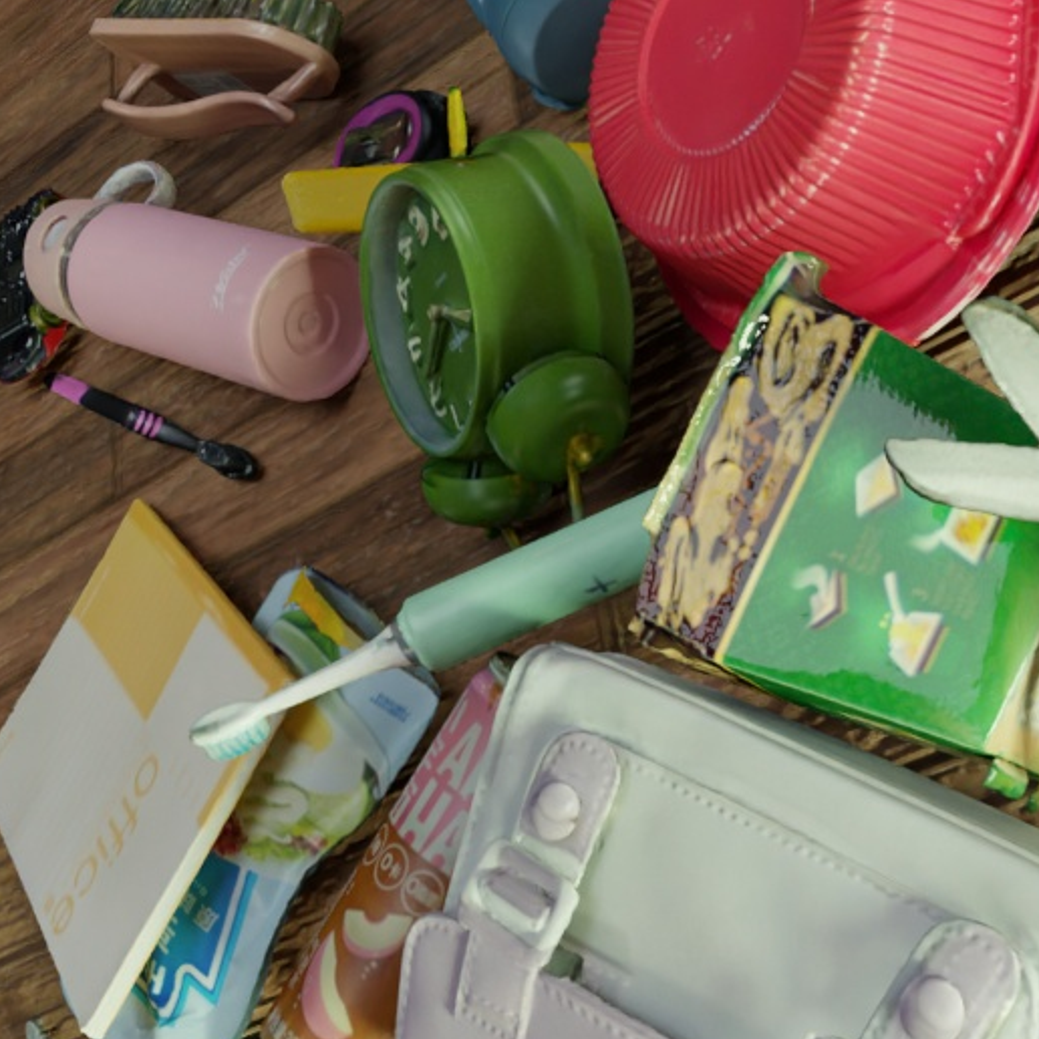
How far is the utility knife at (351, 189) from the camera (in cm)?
72.5
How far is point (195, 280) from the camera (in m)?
0.782
